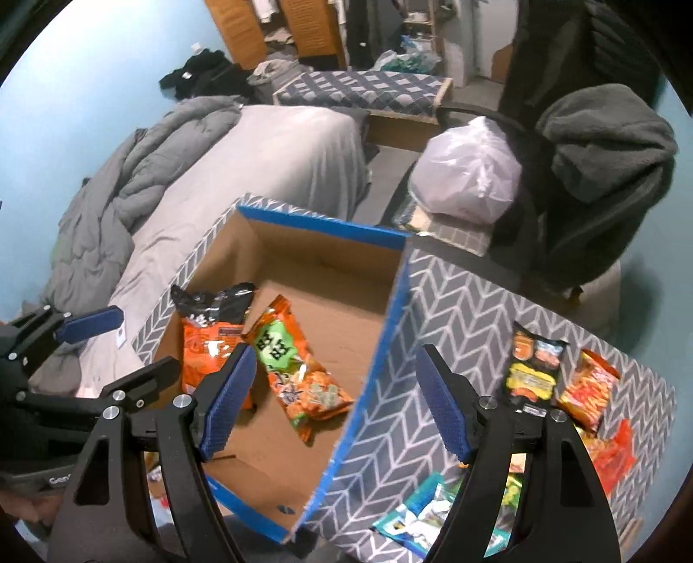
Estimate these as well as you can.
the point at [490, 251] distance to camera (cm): 54.1
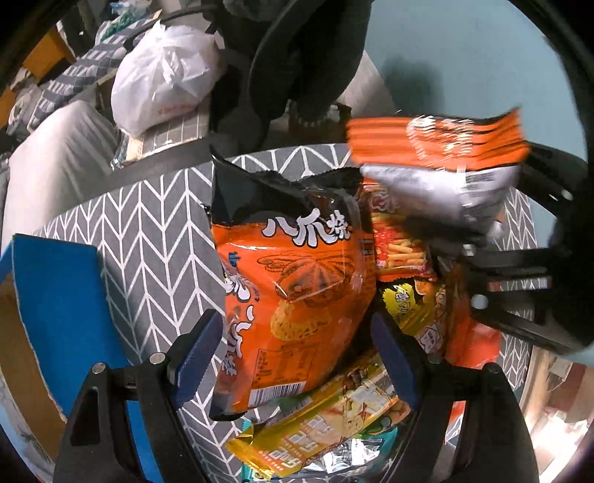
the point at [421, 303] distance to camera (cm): 13.9
